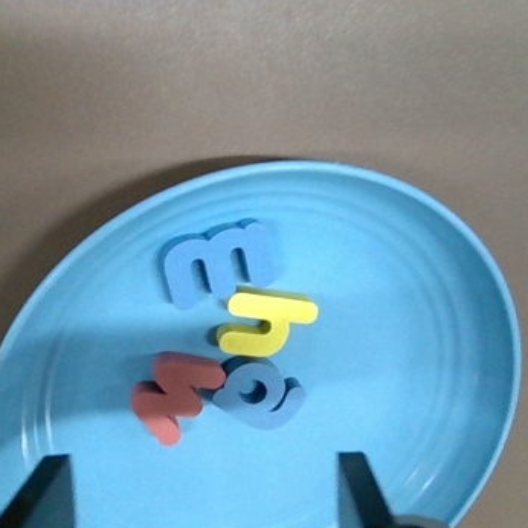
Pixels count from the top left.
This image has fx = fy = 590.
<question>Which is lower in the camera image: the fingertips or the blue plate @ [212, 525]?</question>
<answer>The blue plate @ [212, 525].</answer>
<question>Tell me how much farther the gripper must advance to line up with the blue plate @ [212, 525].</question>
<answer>Around 2.7 inches.</answer>
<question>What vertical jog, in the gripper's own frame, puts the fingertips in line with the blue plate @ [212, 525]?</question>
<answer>Down 2.2 inches.</answer>
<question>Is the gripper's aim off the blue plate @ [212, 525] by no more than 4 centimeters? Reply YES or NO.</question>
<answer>NO.</answer>
